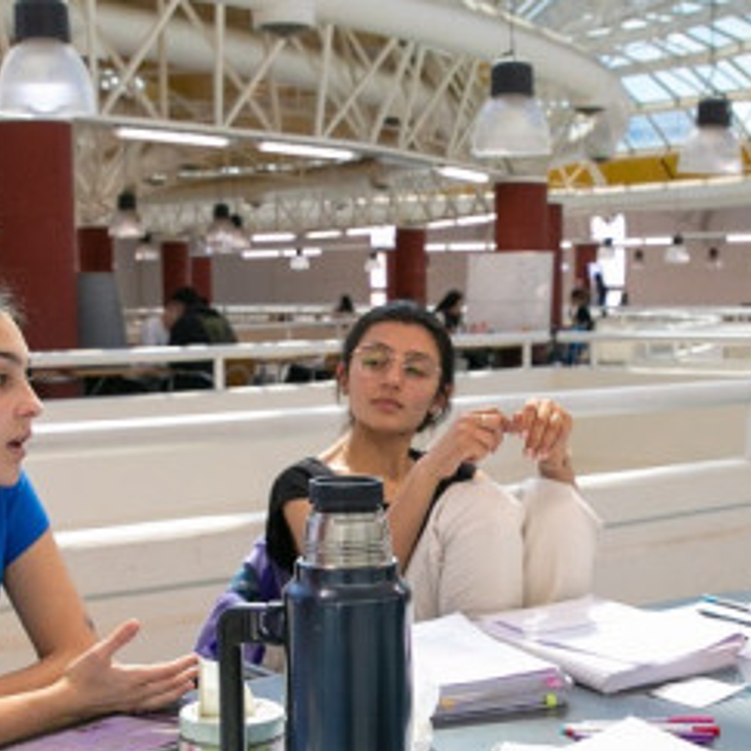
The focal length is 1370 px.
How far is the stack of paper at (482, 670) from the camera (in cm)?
214.1
